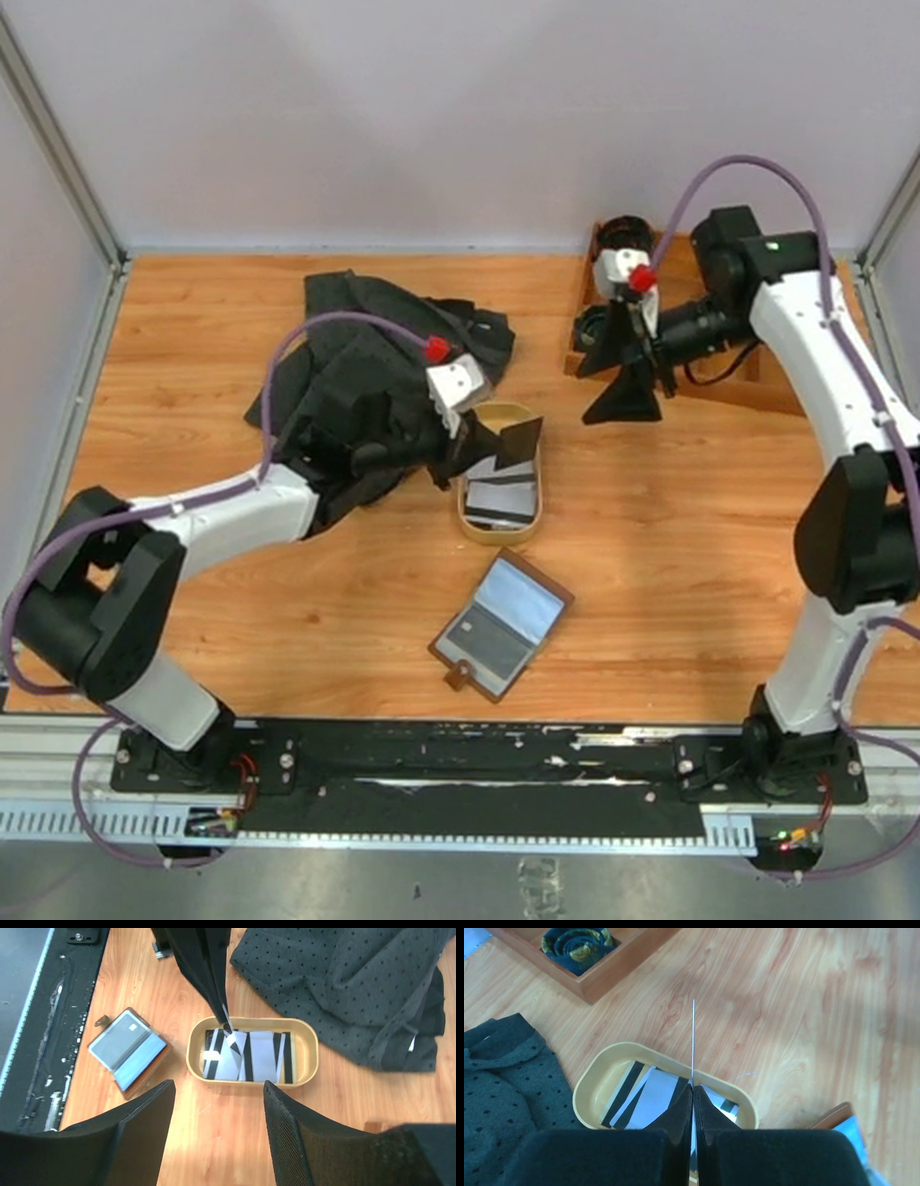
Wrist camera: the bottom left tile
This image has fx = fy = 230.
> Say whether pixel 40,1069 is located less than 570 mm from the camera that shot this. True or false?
true
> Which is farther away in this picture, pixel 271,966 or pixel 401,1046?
pixel 271,966
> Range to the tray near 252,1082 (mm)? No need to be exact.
334 mm
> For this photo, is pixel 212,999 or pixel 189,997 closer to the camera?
pixel 212,999
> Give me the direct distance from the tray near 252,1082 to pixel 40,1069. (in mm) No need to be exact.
374 mm
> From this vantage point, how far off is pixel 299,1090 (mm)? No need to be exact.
359 mm
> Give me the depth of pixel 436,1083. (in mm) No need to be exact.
345 mm
